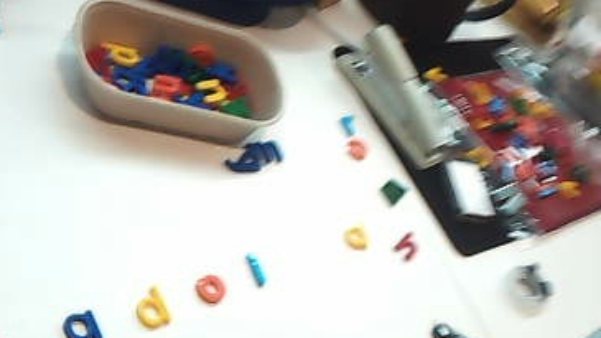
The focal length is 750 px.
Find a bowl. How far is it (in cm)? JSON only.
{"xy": [144, 27], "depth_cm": 68.5}
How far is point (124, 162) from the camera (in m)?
0.637
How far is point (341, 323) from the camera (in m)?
0.660
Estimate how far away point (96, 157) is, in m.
0.626
